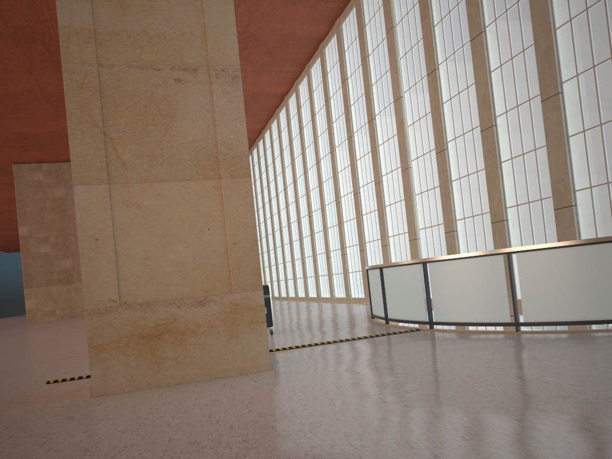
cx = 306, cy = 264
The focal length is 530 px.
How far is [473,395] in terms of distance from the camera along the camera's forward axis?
6205 mm

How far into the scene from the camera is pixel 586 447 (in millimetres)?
4215

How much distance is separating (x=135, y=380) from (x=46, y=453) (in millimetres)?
3253

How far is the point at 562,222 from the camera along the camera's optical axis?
1660 cm

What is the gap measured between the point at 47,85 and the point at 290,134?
18.7 m

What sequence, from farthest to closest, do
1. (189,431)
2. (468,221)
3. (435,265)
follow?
(468,221), (435,265), (189,431)

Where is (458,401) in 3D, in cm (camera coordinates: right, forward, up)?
(173, 600, -156)

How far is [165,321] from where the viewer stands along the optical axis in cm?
909

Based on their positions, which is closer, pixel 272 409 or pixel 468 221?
pixel 272 409

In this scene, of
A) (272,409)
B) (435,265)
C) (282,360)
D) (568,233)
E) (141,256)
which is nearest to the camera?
(272,409)

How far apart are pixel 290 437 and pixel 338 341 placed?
7274 millimetres

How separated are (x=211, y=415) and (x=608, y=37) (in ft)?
48.5

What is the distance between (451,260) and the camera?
1223 centimetres

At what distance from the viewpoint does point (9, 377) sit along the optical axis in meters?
12.4

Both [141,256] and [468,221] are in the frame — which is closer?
[141,256]

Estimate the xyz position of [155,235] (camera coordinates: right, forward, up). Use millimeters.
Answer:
(-2602, 9155, 502)

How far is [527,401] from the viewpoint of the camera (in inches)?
225

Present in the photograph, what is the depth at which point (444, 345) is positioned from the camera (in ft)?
33.7

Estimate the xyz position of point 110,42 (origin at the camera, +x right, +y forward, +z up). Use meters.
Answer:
(-3.37, 9.13, 3.82)

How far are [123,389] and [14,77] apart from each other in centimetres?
3541

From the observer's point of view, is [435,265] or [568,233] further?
[568,233]

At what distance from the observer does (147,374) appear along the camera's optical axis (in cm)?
896

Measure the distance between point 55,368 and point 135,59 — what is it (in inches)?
319
